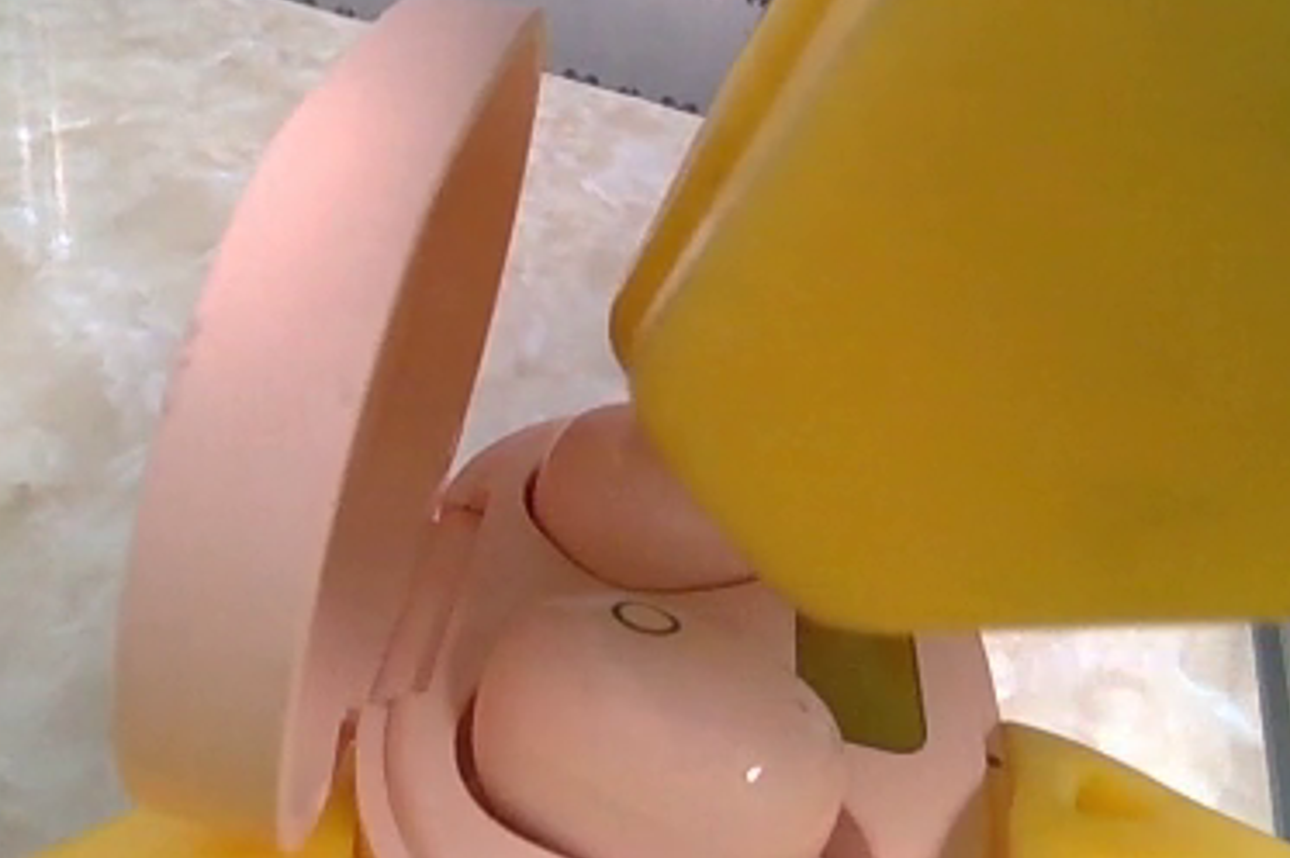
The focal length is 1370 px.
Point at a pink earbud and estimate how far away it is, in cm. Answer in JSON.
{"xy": [641, 745], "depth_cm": 7.3}
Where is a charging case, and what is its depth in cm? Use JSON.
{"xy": [382, 243], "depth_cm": 6.0}
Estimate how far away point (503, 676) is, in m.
0.08
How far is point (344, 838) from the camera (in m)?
0.07
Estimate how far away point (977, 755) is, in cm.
8.3
